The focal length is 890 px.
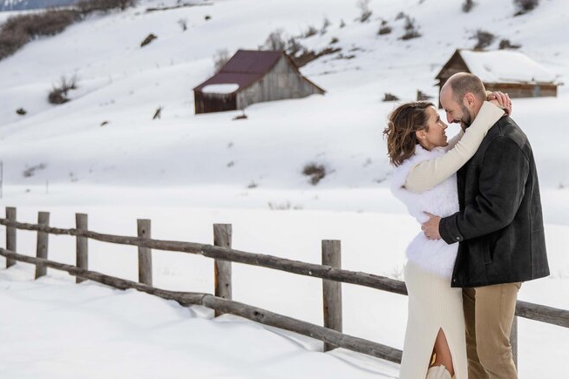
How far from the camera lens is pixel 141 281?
11393 millimetres

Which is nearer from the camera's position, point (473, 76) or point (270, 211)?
point (473, 76)

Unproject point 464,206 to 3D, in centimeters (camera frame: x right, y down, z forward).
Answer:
(101, 10, 492)

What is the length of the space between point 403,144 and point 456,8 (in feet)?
231

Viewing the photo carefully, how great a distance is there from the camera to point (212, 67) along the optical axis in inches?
2764

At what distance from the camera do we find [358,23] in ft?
258

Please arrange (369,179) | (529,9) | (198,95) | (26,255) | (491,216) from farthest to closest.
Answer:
(529,9), (198,95), (369,179), (26,255), (491,216)

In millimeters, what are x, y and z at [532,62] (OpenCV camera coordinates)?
(13432, -6882, 47167)

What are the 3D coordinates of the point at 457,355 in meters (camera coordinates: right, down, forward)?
(0.99, 0.95, 5.07)

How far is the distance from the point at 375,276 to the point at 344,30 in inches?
2787

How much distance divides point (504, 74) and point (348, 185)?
1730cm

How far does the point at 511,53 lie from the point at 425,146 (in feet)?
148

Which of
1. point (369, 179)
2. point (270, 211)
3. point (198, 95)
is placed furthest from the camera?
point (198, 95)

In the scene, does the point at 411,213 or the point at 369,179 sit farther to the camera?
the point at 369,179

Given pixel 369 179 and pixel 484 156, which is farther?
pixel 369 179

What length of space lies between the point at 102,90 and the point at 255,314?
65.3 metres

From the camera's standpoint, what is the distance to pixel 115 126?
2115 inches

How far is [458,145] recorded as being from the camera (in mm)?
4787

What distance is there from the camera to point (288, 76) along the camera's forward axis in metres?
55.6

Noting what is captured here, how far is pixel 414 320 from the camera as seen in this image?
16.9 ft

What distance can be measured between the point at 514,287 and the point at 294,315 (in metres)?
5.98

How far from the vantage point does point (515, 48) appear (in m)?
60.4

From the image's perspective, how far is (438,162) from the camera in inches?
190
